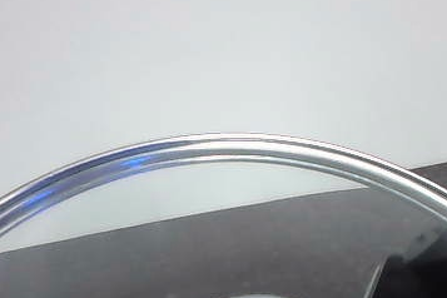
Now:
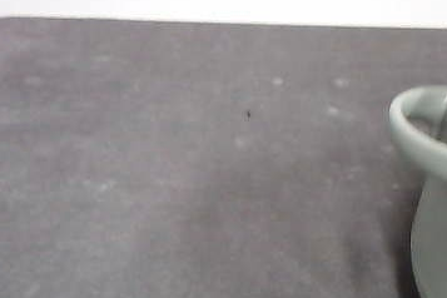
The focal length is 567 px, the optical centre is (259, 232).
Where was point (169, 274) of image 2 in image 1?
out of view
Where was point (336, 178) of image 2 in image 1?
out of view
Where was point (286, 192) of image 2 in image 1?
out of view
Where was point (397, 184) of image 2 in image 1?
out of view
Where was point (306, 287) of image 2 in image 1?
out of view
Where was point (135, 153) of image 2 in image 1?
out of view
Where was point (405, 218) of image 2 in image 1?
out of view
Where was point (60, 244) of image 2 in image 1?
out of view
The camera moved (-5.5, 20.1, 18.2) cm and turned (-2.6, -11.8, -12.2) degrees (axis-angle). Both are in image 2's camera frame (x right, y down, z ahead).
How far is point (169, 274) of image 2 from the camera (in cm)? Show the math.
Same point in image 1: out of view, so can't triangulate
Depth ≈ 32.1 cm
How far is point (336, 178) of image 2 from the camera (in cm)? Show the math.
Same point in image 1: out of view, so can't triangulate
Depth ≈ 41.4 cm
